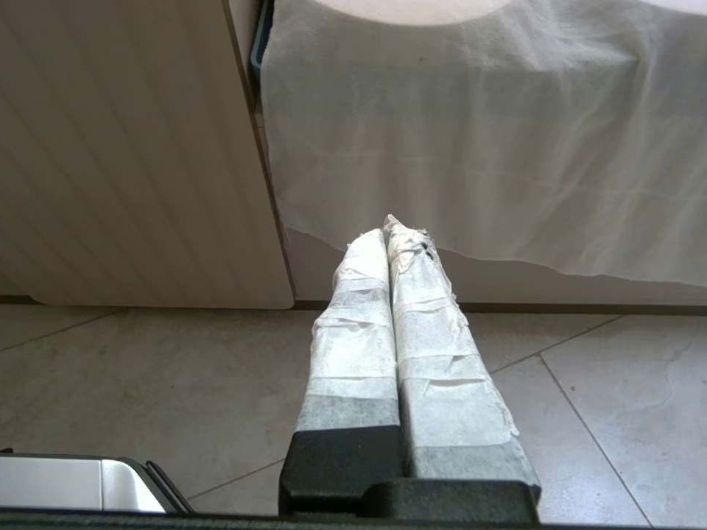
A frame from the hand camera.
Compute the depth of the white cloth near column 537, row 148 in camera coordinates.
44.0cm.
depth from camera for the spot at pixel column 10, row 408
69.1cm.
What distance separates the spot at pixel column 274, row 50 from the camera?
39.0cm.
